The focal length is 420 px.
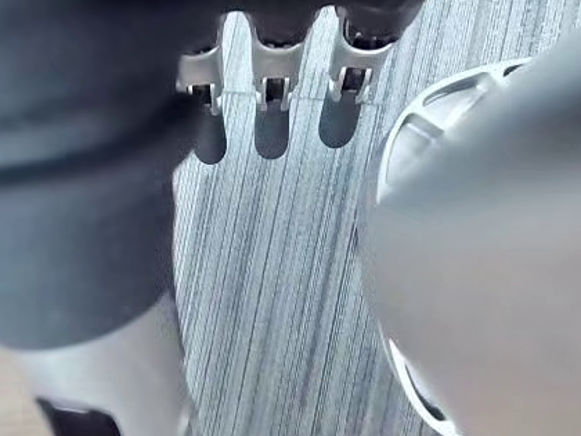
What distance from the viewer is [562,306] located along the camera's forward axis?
0.12 meters

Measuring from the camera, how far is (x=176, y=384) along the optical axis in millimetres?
61

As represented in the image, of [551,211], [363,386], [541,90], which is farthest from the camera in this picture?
[363,386]

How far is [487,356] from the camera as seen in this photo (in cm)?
13.8

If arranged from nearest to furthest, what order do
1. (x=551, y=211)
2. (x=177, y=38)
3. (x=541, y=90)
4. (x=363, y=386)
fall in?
1. (x=177, y=38)
2. (x=541, y=90)
3. (x=551, y=211)
4. (x=363, y=386)

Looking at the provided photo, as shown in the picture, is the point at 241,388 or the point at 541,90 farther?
the point at 241,388

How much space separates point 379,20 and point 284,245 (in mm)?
544

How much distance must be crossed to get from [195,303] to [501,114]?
2.063 ft

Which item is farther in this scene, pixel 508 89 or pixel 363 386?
pixel 363 386

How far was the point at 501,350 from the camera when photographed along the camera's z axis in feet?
0.44

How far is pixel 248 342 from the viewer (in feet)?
2.13

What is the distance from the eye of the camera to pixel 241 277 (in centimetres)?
65.8

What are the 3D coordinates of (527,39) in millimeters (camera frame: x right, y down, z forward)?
(292, -222, 584)

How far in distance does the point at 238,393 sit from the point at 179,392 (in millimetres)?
641

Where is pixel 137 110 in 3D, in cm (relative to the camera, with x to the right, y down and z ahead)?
(-1.6, -1.1, 4.3)

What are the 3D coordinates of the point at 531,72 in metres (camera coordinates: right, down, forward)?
(0.053, -0.032, 0.104)

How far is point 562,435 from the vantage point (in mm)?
121

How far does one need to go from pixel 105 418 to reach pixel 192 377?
0.67 meters

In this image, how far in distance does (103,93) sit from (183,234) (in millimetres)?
668

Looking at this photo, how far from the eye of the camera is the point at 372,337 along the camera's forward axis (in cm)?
60.5

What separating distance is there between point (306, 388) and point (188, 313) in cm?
22.2

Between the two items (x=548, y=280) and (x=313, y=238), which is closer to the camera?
(x=548, y=280)

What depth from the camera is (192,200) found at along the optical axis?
27.05 inches
